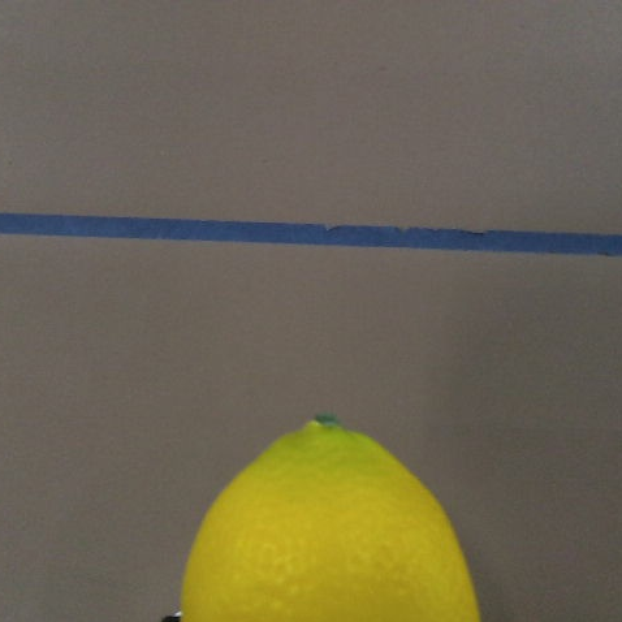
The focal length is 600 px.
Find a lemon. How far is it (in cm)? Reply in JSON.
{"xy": [302, 569], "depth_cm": 15.0}
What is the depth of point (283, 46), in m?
0.28
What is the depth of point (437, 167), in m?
0.27
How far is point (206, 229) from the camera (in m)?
0.27
